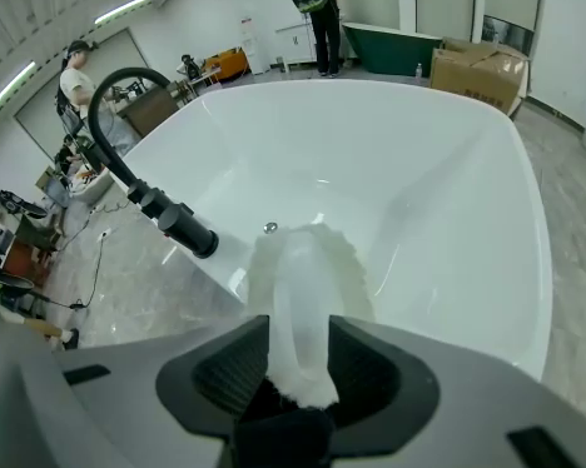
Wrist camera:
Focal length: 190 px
### Which of these two is further from the camera: pixel (298, 140), the white bathtub near (418, 179)? Tell me briefly.
Pixel (298, 140) is further.

### What's nearer the camera in this picture, pixel (160, 91) or pixel (296, 68)? Tell me briefly.
I'd say pixel (160, 91).

### Which object lies further away from the lens, pixel (147, 253) or pixel (348, 117)? Tell me briefly.
Pixel (147, 253) is more distant.

### Give me the depth of pixel (352, 61). Tell me briefly.
Estimated at 233.3 cm.

### Depth estimate for pixel (266, 195), please. Tell me briefly.
Approximately 96.3 cm.

